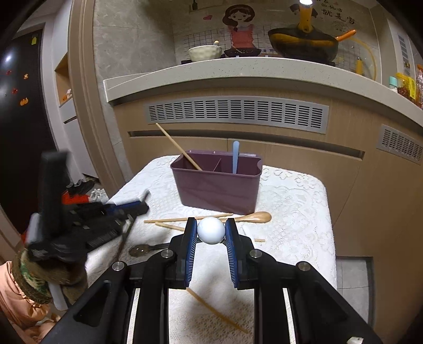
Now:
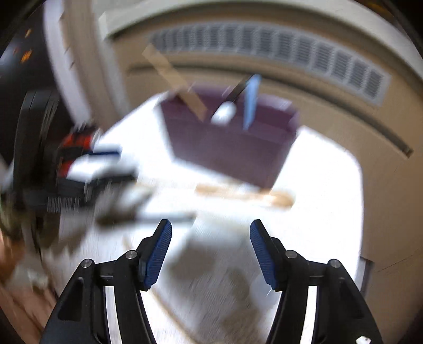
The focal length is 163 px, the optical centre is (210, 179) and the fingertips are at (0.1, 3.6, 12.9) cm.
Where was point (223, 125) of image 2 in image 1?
[214, 174]
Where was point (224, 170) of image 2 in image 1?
[219, 207]
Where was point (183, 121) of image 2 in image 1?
[187, 174]
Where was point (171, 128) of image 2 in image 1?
[178, 182]
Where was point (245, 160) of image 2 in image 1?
[231, 196]
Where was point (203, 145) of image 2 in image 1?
[202, 190]
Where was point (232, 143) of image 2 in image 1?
[221, 185]
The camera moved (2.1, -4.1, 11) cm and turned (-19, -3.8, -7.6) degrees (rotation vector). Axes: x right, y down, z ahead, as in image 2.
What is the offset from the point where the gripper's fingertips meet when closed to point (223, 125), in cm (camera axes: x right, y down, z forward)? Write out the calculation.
In image 1: (214, 174)
Lens distortion: small
Without the rotation = (214, 174) rotated by (19, 3.8, 7.6) degrees = (230, 119)
Parallax in x = 230 - 223 = 7 px, too small to triangulate
Estimated depth ≈ 16.9 cm
Right of the camera ≈ 1.3 cm
Down from the camera ≈ -5.8 cm
Offset = (right, down, depth) - fingertips = (1.3, -5.8, 16.9) - (0.1, 3.6, 12.9) = (1.2, -9.4, 4.0) cm
Is that point where the fingertips would close? no
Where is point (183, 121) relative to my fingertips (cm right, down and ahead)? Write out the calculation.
In image 1: (187, 174)
Lens distortion: too large to triangulate
Estimated depth ≈ 19.1 cm
Right of the camera ≈ -3.4 cm
Down from the camera ≈ -7.2 cm
Offset = (right, down, depth) - fingertips = (-3.4, -7.2, 19.1) - (0.1, 3.6, 12.9) = (-3.5, -10.8, 6.2) cm
Is that point where the fingertips would close? no
